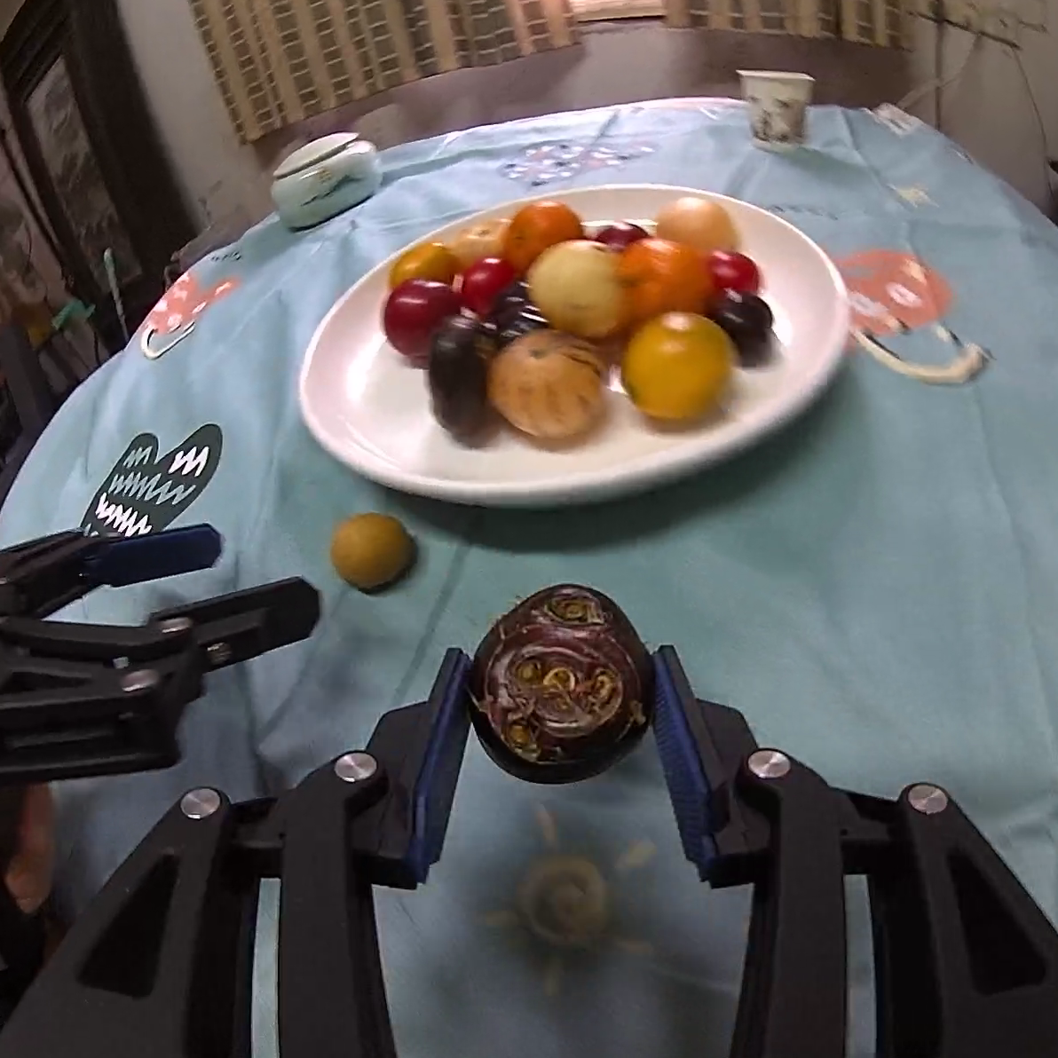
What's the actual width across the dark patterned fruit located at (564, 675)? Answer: roughly 4.0 cm
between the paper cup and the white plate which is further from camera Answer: the paper cup
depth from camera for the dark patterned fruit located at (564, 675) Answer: roughly 10.7 cm
